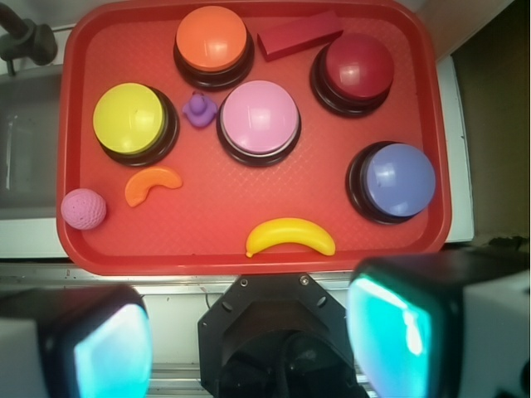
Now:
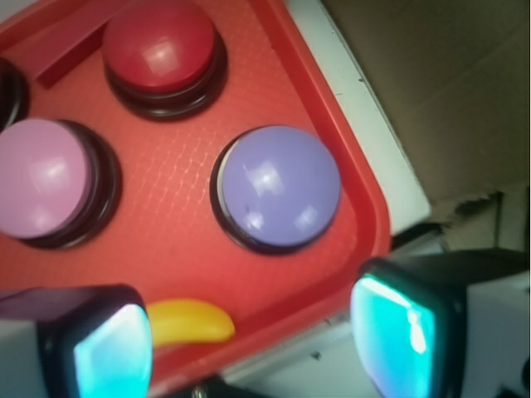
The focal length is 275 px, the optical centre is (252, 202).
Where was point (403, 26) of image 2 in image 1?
[504, 118]
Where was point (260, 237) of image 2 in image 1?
[379, 203]
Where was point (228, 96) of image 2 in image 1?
[379, 114]
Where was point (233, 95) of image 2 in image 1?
[382, 114]
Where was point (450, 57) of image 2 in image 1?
[523, 148]
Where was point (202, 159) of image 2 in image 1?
[351, 146]
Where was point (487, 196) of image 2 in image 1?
[511, 237]
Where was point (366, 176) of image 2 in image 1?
[446, 196]
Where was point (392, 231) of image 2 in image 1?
[446, 239]
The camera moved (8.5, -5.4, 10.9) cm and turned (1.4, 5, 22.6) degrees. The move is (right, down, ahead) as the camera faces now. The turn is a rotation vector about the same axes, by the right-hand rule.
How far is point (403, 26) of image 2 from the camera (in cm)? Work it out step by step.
Same point in image 1: (504, 118)
Lens distortion: too large to triangulate
Depth: about 16.2 cm
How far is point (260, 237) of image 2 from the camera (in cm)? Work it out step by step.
Same point in image 1: (379, 203)
Lens distortion: small
Without the rotation = (379, 203) rotated by (-1.4, -5, -22.6) degrees = (344, 167)
Disparity in x = 344 - 260 = 84 px
Pixels from centre = 344 - 252 = 92 px
Depth = (focal length * move right - pixels from centre * move ahead) / disparity = (275 * 8.5 - 92 * 10.9) / 84 = (2337.5 - 1002.8) / 84 = 1334.7 / 84 = 15.9 cm
